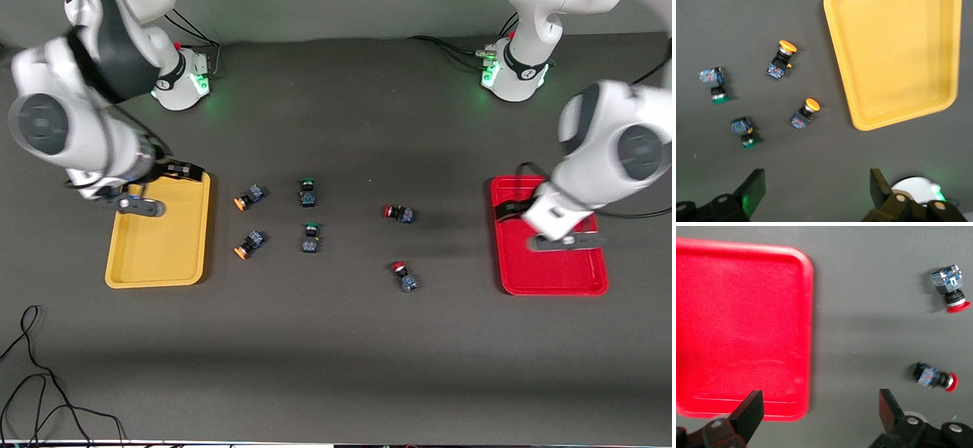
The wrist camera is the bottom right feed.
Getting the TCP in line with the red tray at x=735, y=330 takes 178 mm to the left and 39 mm up.
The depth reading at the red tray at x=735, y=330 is 375 mm.
